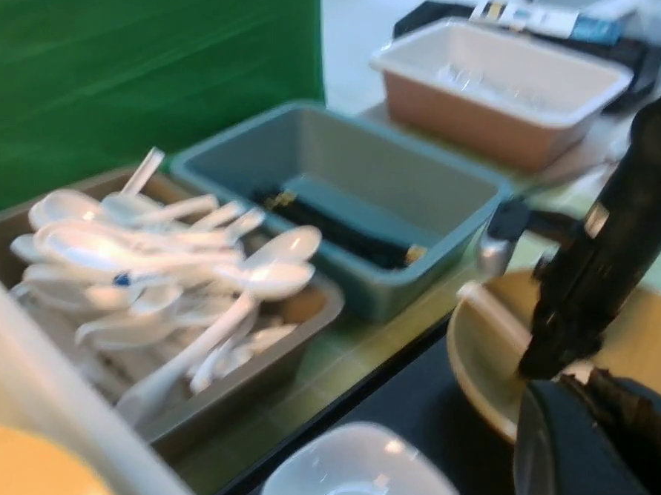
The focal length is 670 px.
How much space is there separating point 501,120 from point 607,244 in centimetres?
46.9

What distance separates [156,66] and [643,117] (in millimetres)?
491

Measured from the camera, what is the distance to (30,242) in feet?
1.932

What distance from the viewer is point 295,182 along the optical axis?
0.884m

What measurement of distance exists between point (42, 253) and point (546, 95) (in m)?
0.780

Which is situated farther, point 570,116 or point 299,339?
point 570,116

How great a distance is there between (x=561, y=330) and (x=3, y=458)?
0.368 meters

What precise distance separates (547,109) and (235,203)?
1.955ft

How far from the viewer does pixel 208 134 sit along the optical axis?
0.811 meters

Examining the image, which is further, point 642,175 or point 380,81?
point 380,81

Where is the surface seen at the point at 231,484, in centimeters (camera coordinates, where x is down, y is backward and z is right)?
(17.8, -50.0, -7.4)

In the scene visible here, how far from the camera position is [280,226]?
0.641m

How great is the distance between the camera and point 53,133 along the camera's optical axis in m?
0.666

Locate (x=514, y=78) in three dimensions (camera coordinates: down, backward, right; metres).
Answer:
(-0.266, -1.066, 0.290)

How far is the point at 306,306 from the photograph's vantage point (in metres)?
0.572

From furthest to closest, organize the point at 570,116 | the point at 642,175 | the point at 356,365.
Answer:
the point at 570,116 > the point at 356,365 > the point at 642,175

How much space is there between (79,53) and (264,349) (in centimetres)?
35.5

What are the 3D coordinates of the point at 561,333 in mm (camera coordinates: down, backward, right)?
(63, -489, 168)

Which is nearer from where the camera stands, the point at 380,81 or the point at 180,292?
the point at 180,292

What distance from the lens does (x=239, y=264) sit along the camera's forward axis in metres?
0.569

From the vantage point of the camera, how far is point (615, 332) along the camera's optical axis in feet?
1.929

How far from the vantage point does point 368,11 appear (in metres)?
1.410

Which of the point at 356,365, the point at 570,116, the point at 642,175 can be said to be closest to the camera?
the point at 642,175
